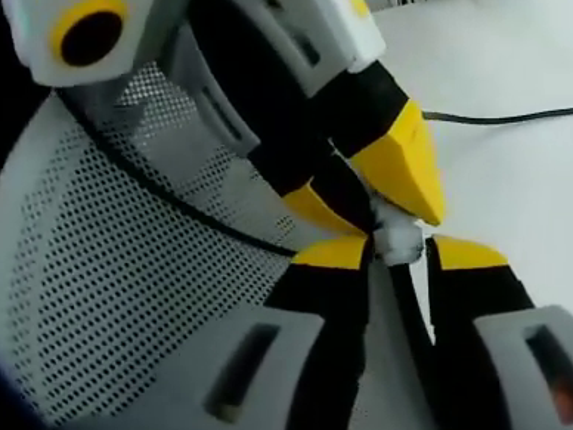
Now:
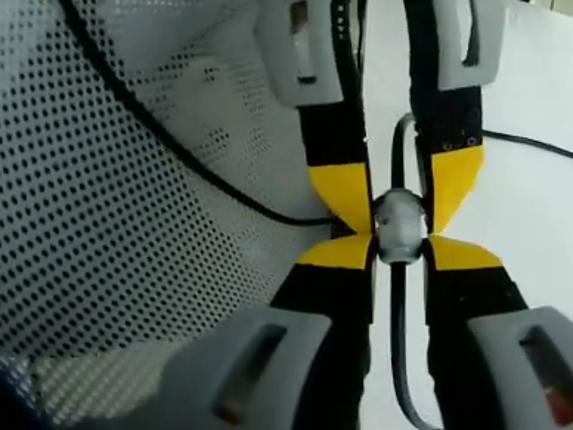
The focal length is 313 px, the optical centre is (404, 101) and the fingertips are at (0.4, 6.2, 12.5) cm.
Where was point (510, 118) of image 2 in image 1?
[518, 101]
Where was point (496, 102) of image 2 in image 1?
[497, 92]
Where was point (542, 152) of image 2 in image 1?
[562, 118]
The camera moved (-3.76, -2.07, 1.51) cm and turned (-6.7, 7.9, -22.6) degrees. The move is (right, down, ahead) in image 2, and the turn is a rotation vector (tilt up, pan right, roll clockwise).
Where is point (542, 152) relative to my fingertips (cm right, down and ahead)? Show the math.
Match in image 1: (562, 118)
Lens distortion: large, but it has little effect on this depth
With the camera's turn undone = (562, 118) rotated by (6.7, -7.9, 22.6) degrees = (501, 130)
Shift in x = 501 - 542 = -41 px
Pixels from centre = 501 - 404 = 97 px
Depth = (focal length * move right - pixels from centre * move ahead) / shift = (313 * (-3.76) - 97 * 1.51) / (-41) = (-1176.88 - 146.47) / (-41) = -1323.35 / (-41) = 32.3 cm
Right of the camera: about 15.5 cm
Down from the camera: about 5.7 cm
From the fingertips = (right, down, depth) - fingertips = (15.5, 5.7, 32.3) - (0.4, 6.2, 12.5) = (15.1, -0.5, 19.8) cm
Would the fingertips close on that exact spot? no
